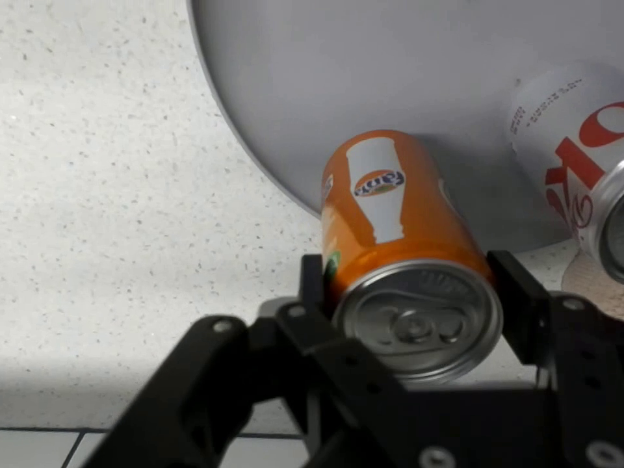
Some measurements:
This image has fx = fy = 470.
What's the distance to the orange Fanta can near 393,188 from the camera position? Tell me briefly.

It's roughly 17.0 centimeters from the lens.

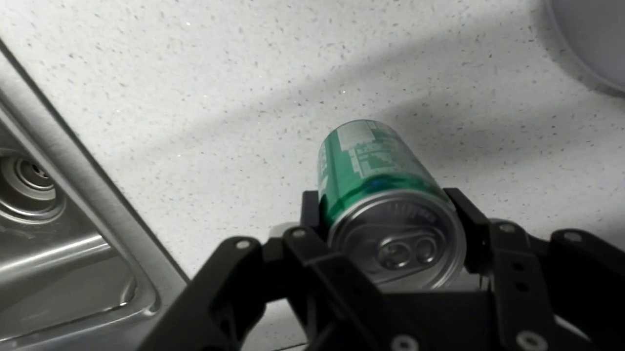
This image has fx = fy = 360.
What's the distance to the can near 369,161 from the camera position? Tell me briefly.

It's roughly 15.2 centimeters from the lens.

